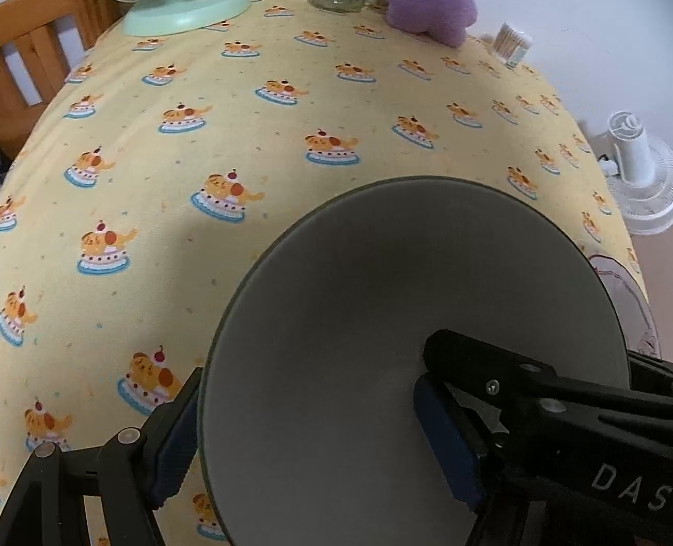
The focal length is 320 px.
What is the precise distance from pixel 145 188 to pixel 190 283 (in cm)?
7.6

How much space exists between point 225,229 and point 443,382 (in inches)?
5.46

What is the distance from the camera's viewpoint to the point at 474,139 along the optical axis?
26.2 cm

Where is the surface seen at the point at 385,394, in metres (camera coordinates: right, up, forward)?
(0.019, -0.045, 0.111)

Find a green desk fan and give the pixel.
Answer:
[185,12]

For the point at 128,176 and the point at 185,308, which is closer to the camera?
the point at 185,308

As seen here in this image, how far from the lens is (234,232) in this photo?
0.175 metres

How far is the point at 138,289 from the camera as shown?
15.0cm

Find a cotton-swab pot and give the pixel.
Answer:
[511, 42]

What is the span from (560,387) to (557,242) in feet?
0.160

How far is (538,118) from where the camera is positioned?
0.332 meters

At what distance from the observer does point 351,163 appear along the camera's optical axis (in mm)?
213

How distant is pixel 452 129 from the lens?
0.259m

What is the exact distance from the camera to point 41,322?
4.94 inches

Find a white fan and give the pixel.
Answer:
(641, 170)

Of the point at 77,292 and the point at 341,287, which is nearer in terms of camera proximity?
the point at 341,287

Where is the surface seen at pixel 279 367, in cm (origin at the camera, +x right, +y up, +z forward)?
(-1.6, -2.7, 8.5)

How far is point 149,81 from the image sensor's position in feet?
0.690

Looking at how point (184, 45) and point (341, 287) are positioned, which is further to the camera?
point (184, 45)

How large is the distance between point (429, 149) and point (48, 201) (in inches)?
11.63
